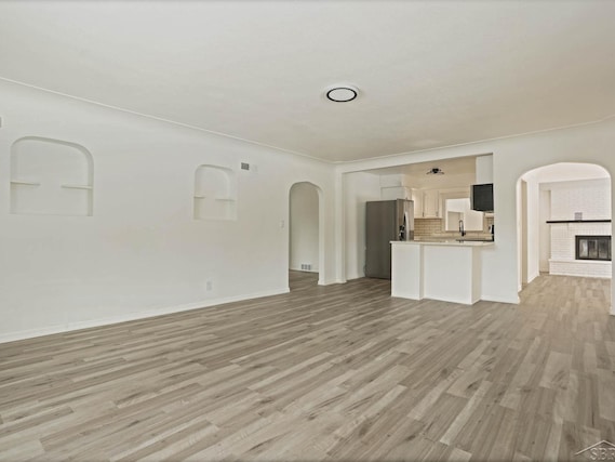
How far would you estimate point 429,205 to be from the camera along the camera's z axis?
9.88 metres

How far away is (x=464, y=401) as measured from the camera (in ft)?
7.76

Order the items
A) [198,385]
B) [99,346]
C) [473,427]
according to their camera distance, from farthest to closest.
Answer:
[99,346] > [198,385] > [473,427]

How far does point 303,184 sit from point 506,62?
6.81 m

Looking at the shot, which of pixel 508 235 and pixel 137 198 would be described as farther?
pixel 508 235

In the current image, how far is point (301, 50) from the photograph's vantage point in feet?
9.28

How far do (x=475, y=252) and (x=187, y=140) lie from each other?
4810 millimetres

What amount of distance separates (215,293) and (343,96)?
11.1 ft

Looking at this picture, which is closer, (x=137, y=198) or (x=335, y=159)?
(x=137, y=198)

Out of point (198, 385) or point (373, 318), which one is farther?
point (373, 318)

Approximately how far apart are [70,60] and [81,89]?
68 cm

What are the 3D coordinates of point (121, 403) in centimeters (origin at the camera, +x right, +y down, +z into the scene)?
(-124, 114, 226)

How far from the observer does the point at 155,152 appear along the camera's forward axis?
4590mm

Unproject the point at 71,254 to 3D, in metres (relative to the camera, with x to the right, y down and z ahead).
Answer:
(-2.69, 0.27, 3.85)

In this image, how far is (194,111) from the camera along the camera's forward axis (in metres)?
4.27

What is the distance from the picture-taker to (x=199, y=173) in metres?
5.36

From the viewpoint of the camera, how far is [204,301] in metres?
5.17

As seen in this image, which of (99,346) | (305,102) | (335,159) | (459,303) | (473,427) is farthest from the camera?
(335,159)

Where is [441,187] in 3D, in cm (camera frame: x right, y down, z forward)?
(364, -118, 968)

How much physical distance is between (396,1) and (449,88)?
5.36 ft

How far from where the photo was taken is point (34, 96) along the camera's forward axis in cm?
355

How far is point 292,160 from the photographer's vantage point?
21.8ft

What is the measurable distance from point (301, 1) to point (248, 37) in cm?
57
